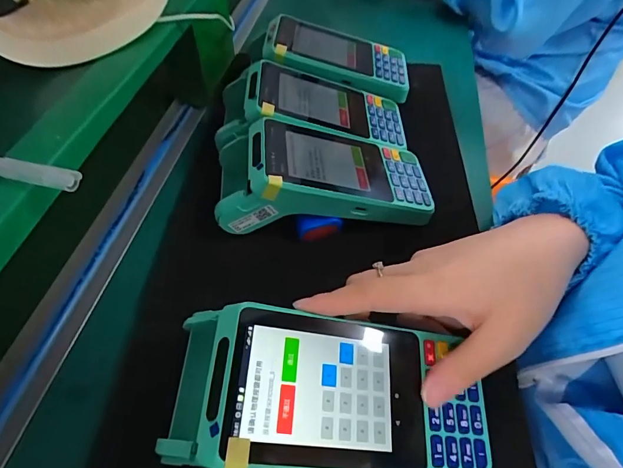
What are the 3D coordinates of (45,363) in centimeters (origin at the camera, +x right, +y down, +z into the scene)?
(-17.8, 8.7, 26.3)

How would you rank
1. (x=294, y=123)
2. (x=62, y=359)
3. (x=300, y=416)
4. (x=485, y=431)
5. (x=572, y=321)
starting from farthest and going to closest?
(x=294, y=123), (x=62, y=359), (x=572, y=321), (x=485, y=431), (x=300, y=416)

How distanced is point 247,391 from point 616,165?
1.158ft

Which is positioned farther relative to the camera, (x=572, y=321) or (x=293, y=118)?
(x=293, y=118)

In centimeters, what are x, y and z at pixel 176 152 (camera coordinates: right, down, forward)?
(-13.0, -7.8, 37.7)

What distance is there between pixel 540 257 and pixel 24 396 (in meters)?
0.328

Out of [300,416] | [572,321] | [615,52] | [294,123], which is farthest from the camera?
[615,52]

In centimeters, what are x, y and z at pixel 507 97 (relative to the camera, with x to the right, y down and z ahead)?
(36.4, -25.2, 72.4)

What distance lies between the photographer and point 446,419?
0.206m

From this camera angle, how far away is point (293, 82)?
366 millimetres

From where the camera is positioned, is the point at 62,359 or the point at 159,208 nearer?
the point at 62,359

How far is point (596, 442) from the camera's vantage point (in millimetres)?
216

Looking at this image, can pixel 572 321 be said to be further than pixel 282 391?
Yes

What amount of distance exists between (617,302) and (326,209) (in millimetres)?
186

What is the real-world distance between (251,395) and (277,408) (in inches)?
0.56

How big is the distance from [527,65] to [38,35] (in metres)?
0.725

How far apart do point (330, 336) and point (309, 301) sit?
2.2 cm

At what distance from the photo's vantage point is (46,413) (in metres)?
0.248

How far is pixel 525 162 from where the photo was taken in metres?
0.799

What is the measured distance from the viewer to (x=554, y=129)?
0.753m

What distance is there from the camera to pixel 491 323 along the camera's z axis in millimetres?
202

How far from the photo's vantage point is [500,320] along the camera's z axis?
202mm

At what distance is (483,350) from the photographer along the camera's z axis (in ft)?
0.662
